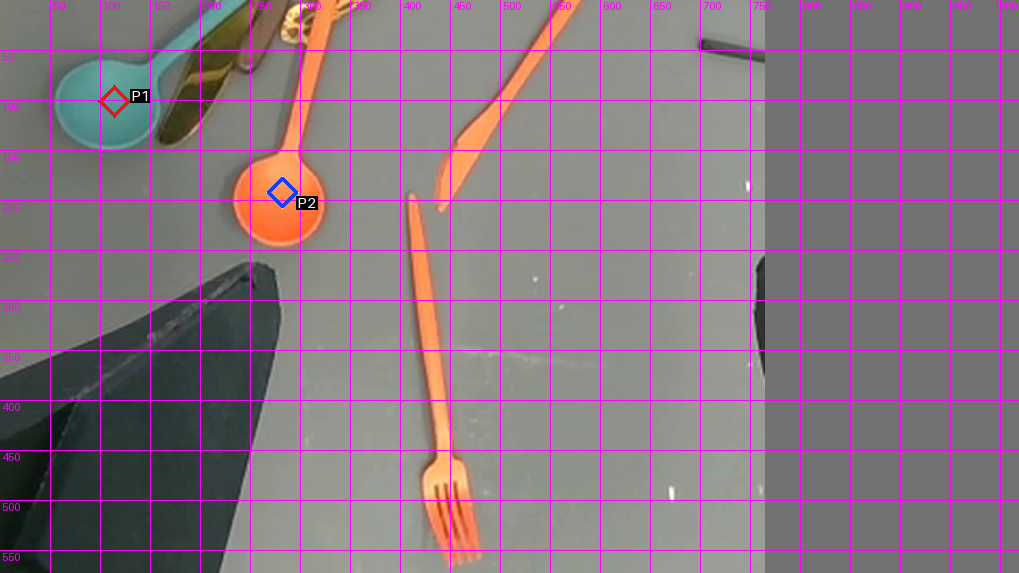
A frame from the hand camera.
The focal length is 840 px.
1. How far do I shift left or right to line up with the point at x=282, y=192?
left 10.9 centimetres
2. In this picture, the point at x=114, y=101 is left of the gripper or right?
left
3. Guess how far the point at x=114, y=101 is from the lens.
~36.8 centimetres
